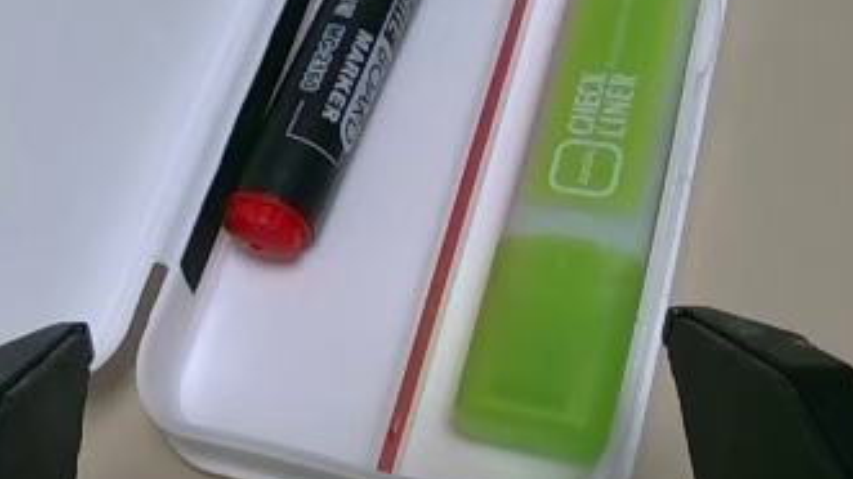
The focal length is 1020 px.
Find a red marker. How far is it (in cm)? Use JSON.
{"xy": [356, 24], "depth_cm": 20.6}
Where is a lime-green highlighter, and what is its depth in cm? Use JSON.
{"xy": [581, 199], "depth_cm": 18.1}
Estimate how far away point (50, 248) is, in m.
0.181
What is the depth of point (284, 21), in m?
0.215
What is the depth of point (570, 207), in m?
0.181
